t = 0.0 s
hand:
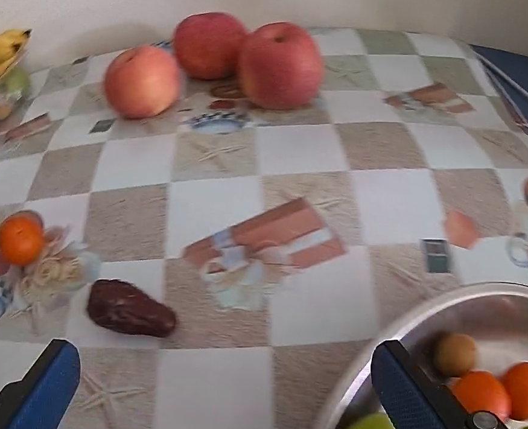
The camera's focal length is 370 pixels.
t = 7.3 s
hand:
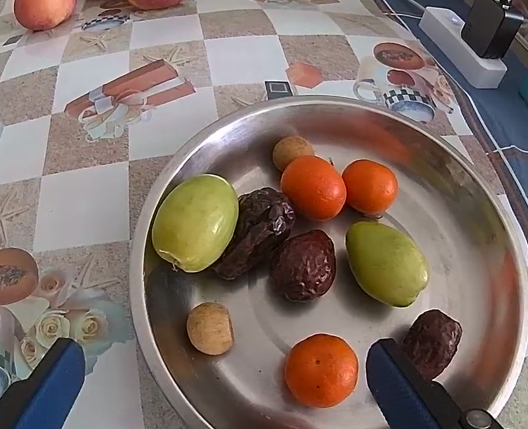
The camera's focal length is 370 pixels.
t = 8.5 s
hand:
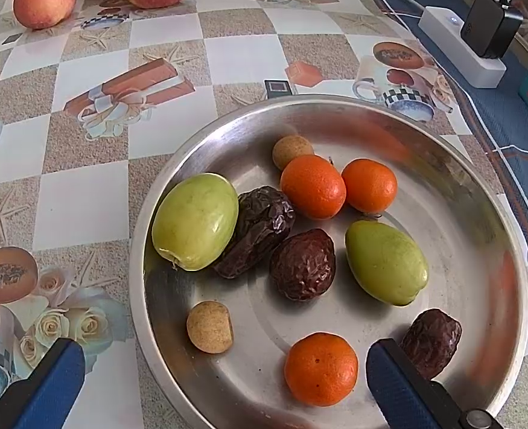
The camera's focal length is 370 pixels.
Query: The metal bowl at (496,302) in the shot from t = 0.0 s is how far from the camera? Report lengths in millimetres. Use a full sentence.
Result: The camera is 186 millimetres from the metal bowl at (496,302) in the shot from t = 0.0 s.
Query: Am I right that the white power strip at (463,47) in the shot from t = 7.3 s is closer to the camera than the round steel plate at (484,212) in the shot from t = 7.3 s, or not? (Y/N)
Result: N
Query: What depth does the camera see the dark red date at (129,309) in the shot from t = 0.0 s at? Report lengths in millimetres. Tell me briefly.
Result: It's about 193 millimetres away.
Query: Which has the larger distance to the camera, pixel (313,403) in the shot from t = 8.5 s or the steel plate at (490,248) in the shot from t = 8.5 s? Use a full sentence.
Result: The farther one is the steel plate at (490,248) in the shot from t = 8.5 s.
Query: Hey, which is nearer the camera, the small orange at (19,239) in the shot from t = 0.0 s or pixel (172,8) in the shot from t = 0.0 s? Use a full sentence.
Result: The small orange at (19,239) in the shot from t = 0.0 s sits closer.
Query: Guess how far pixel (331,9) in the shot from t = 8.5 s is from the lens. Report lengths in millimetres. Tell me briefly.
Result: Close to 366 millimetres.
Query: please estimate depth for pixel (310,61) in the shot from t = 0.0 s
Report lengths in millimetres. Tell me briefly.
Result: Roughly 293 millimetres from the viewpoint.
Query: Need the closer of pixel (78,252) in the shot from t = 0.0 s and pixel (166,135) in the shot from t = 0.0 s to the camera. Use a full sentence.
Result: Pretty sure it's pixel (78,252) in the shot from t = 0.0 s.
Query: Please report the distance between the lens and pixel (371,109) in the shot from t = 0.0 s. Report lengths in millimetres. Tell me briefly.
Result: Roughly 328 millimetres.
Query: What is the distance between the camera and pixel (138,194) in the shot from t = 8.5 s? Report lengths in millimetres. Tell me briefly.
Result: 229 millimetres from the camera.
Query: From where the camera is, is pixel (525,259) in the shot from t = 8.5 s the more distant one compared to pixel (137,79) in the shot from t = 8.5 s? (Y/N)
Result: N
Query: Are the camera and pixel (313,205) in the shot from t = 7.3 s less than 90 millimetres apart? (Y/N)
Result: N
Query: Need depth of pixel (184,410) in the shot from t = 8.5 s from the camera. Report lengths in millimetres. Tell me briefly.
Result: 140 millimetres or so.
